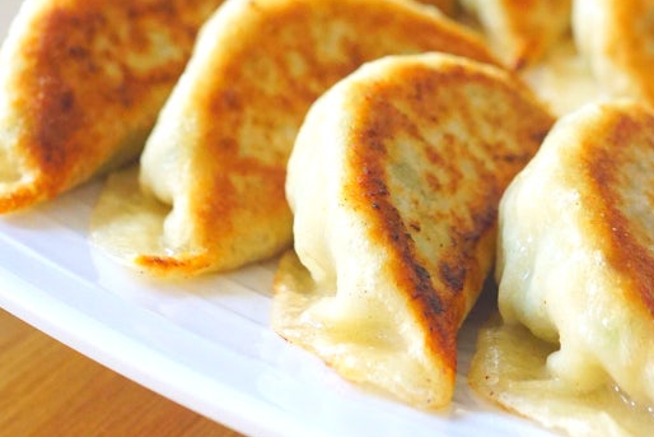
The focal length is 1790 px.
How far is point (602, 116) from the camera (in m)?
0.35
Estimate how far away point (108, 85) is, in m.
0.38
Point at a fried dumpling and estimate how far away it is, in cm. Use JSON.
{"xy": [252, 122], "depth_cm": 36.8}
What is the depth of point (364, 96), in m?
0.35
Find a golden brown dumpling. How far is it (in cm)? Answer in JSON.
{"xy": [401, 217], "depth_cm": 33.6}
